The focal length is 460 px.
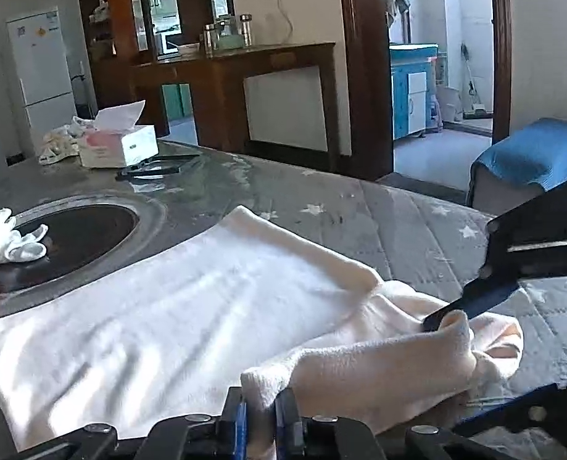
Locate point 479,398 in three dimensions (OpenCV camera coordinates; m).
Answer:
(0.113, 0.093, 0.231)

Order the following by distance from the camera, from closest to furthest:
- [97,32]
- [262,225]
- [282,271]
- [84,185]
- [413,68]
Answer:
1. [282,271]
2. [262,225]
3. [84,185]
4. [413,68]
5. [97,32]

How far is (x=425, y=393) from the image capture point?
0.182 metres

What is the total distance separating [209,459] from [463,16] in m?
4.396

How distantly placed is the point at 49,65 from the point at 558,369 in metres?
4.234

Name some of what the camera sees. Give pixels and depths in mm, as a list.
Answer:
- white fridge [41,67]: 3445 mm
- tissue box [118,144]: 717 mm
- blue-covered sofa [541,156]: 1024 mm
- round dining table [411,218]: 460 mm

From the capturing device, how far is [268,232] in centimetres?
42.9

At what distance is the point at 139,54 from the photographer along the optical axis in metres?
3.992

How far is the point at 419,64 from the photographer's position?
2.998 m

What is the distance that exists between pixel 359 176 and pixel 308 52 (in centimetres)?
72.4

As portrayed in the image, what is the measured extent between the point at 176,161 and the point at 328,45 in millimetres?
1783

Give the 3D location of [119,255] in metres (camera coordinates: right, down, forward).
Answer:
(-0.166, 0.024, 0.444)

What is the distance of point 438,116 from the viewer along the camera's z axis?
3.423 metres

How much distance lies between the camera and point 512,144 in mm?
1118

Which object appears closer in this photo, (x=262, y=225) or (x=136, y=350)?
(x=136, y=350)

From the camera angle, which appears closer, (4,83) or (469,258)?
(469,258)

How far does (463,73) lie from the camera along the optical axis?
381.9 cm

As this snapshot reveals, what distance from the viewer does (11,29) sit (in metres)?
3.159
